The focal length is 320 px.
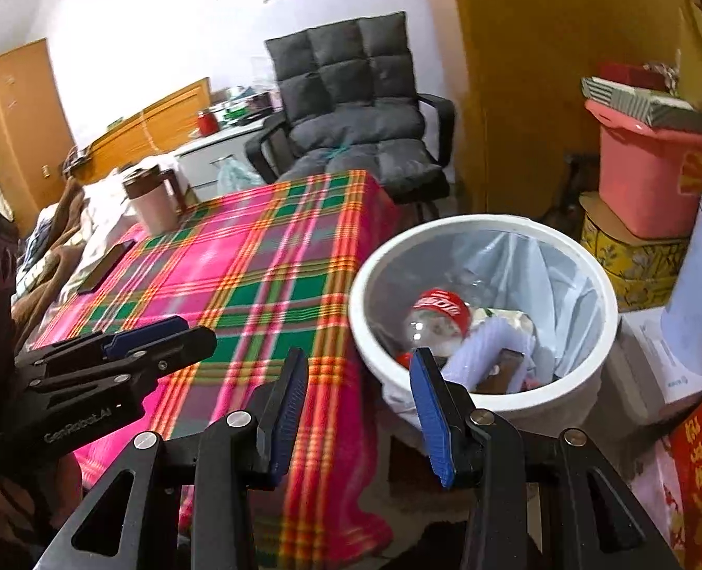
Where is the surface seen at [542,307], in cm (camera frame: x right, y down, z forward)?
(22.3, 2.7, 32.6)

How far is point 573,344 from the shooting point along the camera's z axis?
10.73 inches

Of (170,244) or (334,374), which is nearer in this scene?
(334,374)

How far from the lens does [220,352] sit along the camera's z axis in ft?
0.911

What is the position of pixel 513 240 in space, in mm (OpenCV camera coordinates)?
(185, -50, 330)

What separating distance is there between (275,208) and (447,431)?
0.482 meters

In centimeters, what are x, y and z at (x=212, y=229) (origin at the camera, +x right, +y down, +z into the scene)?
(-23.4, -9.3, 50.0)

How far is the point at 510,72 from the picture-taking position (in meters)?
0.431

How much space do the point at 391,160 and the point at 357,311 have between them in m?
0.533

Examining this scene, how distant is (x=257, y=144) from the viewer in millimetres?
745

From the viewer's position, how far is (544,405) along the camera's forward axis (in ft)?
0.548

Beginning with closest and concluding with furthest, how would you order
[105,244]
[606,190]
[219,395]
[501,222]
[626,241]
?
[219,395], [501,222], [626,241], [606,190], [105,244]

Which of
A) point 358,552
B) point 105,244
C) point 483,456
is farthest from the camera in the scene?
point 105,244

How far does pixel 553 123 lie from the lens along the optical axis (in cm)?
46.9

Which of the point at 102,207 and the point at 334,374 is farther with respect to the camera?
the point at 102,207

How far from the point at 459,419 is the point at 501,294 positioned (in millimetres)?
319

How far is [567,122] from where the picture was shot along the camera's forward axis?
457mm

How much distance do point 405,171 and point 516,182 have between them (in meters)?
0.239

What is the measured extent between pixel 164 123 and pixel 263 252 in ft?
4.847

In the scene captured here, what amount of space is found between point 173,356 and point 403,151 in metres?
0.714

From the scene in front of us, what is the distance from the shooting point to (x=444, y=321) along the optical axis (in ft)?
0.897

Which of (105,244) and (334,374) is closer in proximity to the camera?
(334,374)

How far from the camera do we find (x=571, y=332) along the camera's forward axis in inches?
11.05
